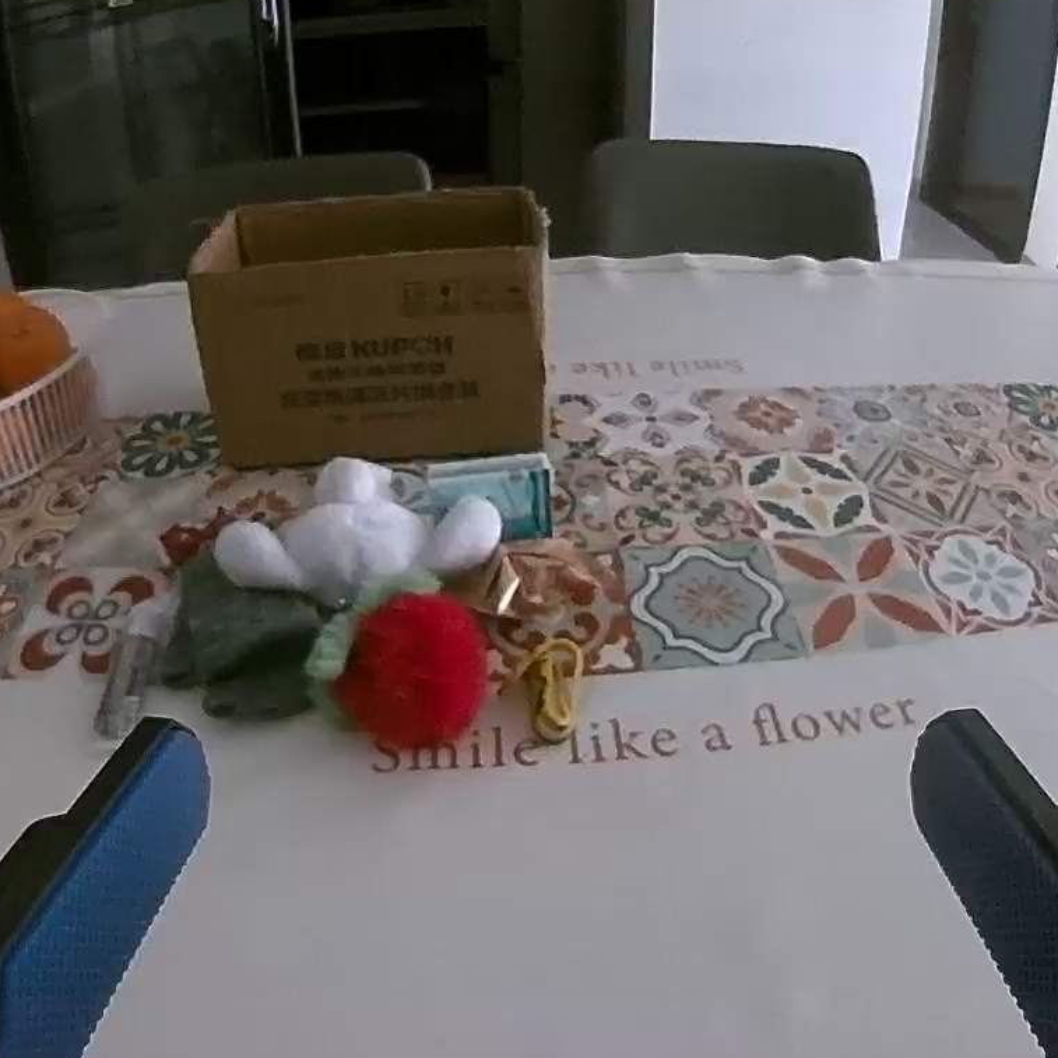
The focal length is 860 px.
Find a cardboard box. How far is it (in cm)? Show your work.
Location: (355, 327)
Edge pixels: (197, 338), (545, 317)
Apparent span = √((545 − 197)² + (338 − 317)²) = 349 px
Physical span ≈ 22.8 cm
Depth = focal length × physical span ÷ apparent span = 860 × 22.8 ÷ 349 = 56.2 cm
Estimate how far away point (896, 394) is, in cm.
68.4
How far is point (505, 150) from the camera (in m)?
1.849
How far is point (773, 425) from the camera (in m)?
0.642
